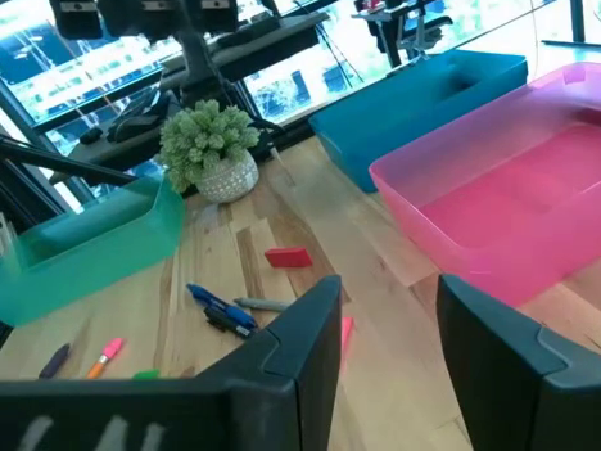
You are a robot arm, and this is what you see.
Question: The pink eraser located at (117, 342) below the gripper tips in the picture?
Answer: yes

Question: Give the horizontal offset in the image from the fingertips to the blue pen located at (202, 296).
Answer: 16.4 cm to the left

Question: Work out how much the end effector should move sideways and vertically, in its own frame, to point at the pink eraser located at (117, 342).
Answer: 25.0 cm to the left / 20.4 cm down

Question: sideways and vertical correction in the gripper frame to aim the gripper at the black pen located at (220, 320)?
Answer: 13.5 cm to the left / 16.5 cm down

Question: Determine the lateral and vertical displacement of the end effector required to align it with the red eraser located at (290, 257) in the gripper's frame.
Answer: 7.6 cm to the left / 12.7 cm down

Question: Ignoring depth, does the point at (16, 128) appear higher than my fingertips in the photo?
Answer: yes

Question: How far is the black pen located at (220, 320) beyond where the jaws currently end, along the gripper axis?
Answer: 23.0 cm

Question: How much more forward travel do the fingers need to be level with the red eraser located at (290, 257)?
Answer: 28.6 cm

